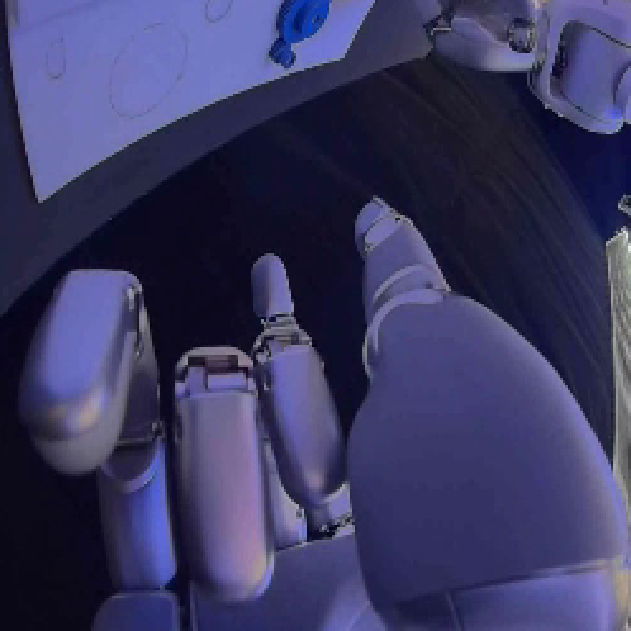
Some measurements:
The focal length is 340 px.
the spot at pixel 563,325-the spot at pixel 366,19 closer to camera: spot at pixel 366,19
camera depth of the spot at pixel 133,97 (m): 0.2
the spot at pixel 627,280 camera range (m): 1.9
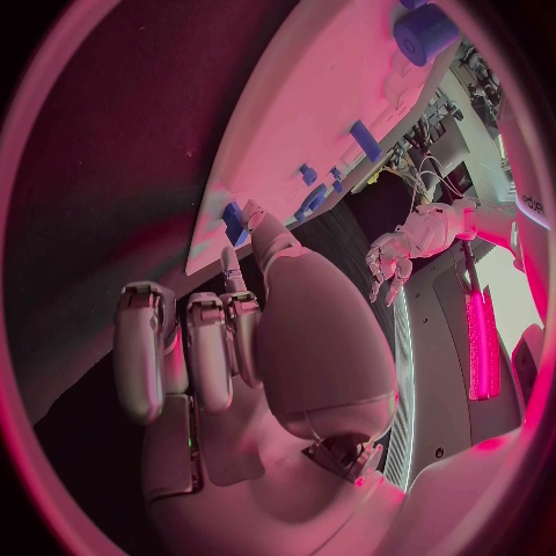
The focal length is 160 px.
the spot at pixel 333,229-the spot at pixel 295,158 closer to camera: spot at pixel 295,158
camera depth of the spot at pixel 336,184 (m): 0.3
